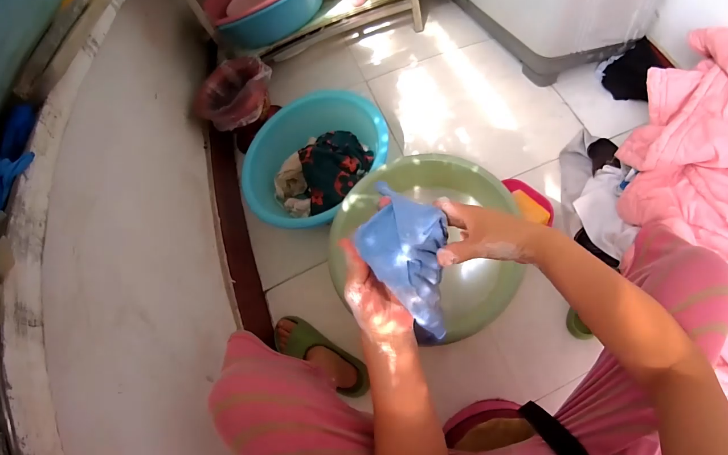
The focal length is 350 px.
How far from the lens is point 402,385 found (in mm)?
356

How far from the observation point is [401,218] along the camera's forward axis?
0.346 metres

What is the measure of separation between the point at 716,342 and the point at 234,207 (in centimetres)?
105.7

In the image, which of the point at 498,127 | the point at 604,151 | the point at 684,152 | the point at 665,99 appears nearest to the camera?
the point at 684,152

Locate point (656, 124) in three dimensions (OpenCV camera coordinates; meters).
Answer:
(0.638, -0.256, 0.563)

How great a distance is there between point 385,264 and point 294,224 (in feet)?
1.746

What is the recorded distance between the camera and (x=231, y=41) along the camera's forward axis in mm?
898

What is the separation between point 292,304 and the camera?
864 millimetres

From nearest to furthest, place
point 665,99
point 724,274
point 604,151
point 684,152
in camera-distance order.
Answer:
point 724,274 < point 684,152 < point 665,99 < point 604,151

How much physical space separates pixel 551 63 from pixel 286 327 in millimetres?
965

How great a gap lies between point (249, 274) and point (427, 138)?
578 mm

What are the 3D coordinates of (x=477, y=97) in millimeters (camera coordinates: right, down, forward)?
(306, -374, 908)

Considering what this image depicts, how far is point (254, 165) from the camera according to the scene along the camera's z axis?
0.852m

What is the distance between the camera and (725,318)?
0.219 meters

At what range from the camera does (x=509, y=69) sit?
3.029 ft

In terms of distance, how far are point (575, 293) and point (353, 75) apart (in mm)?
1001

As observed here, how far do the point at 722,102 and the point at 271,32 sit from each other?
1196 millimetres

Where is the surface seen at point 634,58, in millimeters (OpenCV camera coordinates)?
(796, -562, 756)

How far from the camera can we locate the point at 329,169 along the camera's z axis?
81.6 centimetres

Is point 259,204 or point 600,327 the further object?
point 259,204

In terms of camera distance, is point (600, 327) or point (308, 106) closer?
point (600, 327)

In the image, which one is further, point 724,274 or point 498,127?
point 498,127

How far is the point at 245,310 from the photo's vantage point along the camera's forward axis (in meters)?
0.759
